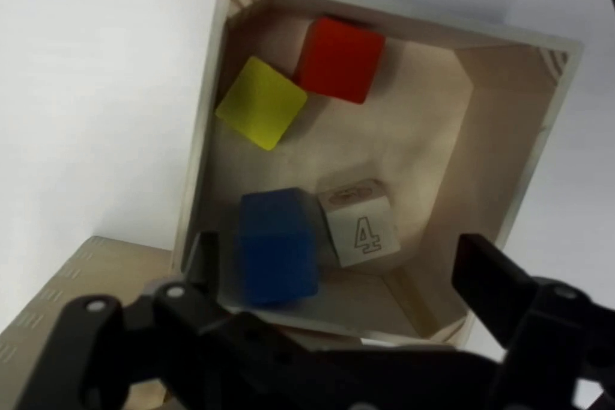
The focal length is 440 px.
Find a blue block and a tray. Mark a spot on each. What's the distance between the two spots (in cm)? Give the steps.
Blue block: at (279, 250), depth ≈ 18.2 cm
Tray: at (488, 154), depth ≈ 19.6 cm
Gap in the image plane ≈ 10.3 cm
Depth gap = 19.6 − 18.2 = 1.4 cm
Straight-line distance = √(gap in the image plane² + depth gap²) = √(10.3² + 1.4²) = 10.4 cm
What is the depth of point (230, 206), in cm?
23.5
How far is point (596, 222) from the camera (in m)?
0.24
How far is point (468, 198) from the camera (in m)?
0.21
